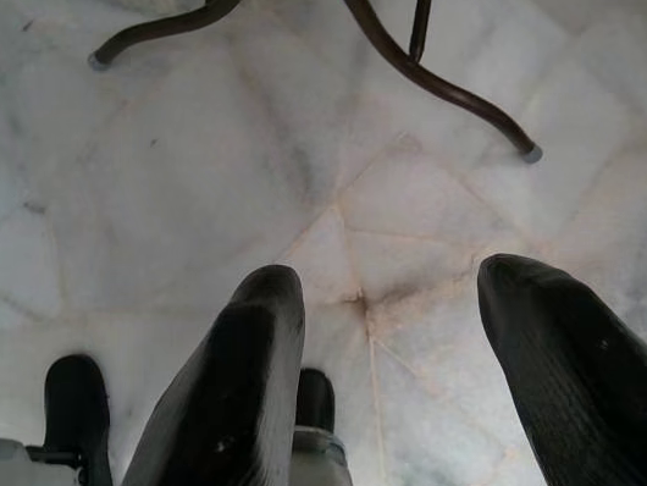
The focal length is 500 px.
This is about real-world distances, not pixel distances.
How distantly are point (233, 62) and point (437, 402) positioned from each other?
0.552 metres

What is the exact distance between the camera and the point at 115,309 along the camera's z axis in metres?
0.662

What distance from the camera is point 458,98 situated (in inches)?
22.77

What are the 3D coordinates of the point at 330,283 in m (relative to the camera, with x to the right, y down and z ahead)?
(0.009, 0.055, 0.664)

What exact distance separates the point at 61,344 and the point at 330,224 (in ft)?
1.264

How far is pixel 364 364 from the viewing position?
2.119 feet

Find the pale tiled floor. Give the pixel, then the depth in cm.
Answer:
(136, 181), 68.9 cm

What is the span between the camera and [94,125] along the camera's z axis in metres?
0.704

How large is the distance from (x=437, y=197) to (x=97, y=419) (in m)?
0.524

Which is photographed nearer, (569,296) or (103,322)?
(569,296)

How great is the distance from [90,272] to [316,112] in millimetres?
378

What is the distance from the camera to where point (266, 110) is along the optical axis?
2.300ft

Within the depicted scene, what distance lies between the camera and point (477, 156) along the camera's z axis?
27.24 inches

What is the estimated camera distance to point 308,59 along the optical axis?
71.1 centimetres

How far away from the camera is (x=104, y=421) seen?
0.629 m

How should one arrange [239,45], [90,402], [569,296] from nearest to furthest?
[569,296] → [90,402] → [239,45]

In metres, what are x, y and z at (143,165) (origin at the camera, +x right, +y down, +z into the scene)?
(-0.252, -0.109, 0.692)

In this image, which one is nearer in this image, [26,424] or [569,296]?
[569,296]
